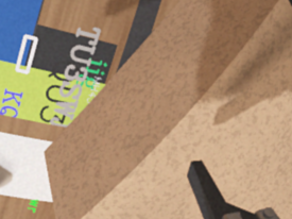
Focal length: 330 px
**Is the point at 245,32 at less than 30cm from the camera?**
Yep.

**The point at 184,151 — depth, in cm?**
16.6

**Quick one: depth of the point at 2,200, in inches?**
9.7

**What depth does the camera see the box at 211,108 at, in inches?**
6.3

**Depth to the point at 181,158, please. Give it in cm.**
16.8

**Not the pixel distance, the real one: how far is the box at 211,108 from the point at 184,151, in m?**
0.026

